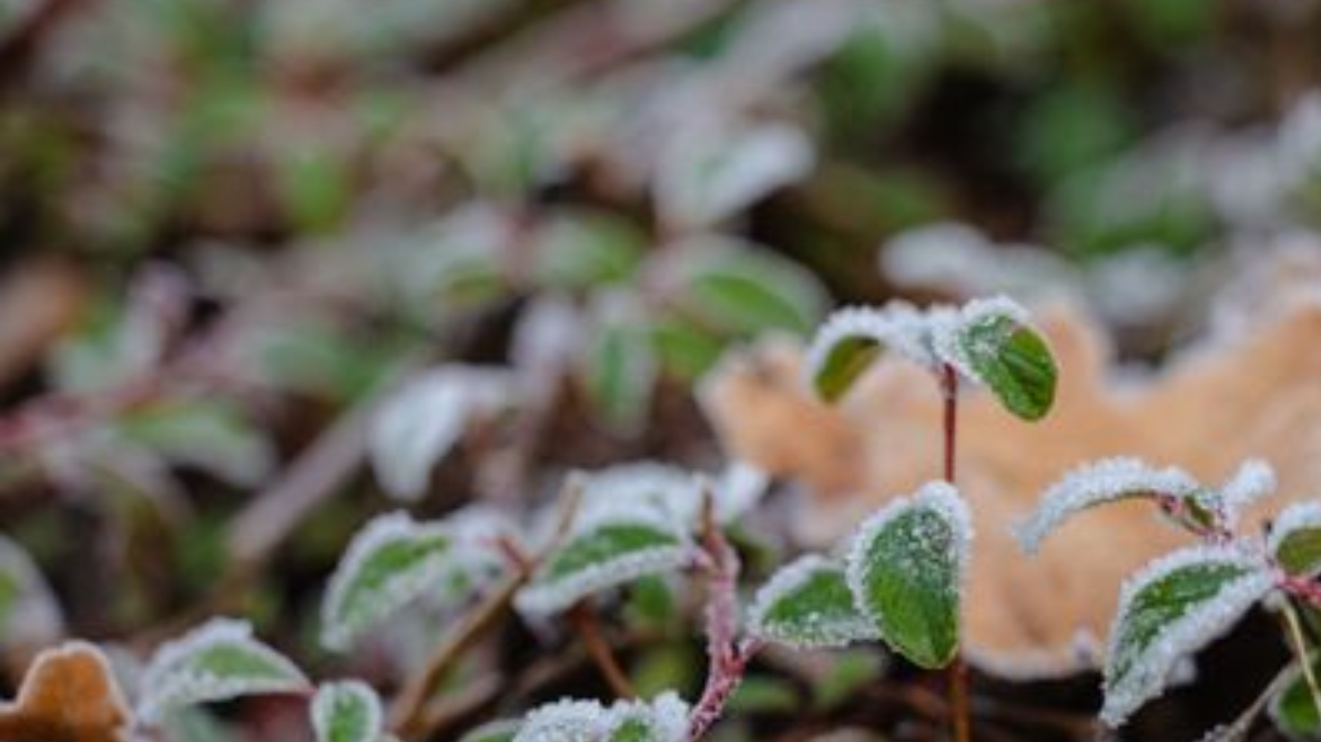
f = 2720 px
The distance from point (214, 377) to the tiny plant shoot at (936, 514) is 6.0 inches.
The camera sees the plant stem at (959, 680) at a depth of 10.2 inches.
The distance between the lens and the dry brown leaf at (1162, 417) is 12.2 inches.
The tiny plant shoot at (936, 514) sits 9.6 inches from the camera.
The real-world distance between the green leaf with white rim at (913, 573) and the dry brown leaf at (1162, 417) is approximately 3.0 inches.
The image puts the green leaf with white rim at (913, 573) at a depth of 9.5 inches.
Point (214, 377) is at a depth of 14.2 inches.
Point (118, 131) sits 16.2 inches from the camera.
